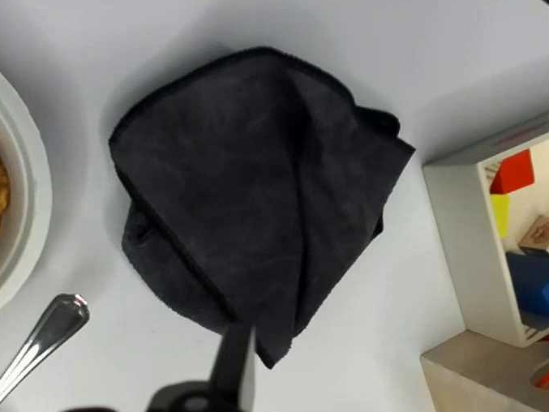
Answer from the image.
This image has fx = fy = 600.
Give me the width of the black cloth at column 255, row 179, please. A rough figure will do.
0.15 metres
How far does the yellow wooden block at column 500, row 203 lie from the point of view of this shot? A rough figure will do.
0.41 metres
